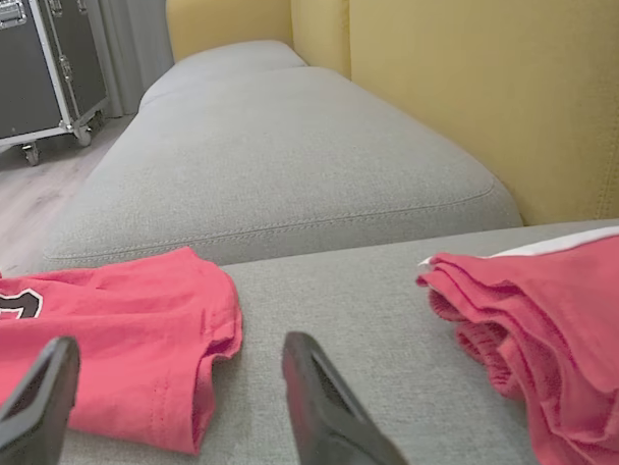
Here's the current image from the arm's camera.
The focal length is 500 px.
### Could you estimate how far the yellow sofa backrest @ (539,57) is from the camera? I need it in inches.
23.5

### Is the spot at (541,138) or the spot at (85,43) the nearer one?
spot at (541,138)

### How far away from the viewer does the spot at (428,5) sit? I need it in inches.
35.7

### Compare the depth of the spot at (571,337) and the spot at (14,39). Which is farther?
spot at (14,39)

